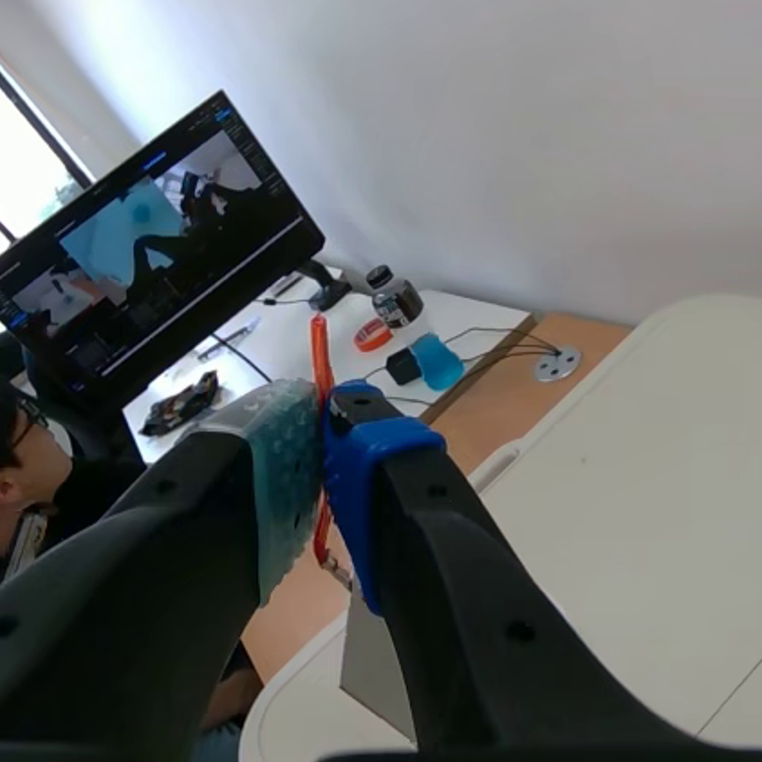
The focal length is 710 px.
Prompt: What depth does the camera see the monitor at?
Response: The depth is 1.41 m.

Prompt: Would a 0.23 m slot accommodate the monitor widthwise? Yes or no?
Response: no

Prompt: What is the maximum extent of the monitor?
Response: I'd say 0.61 m.

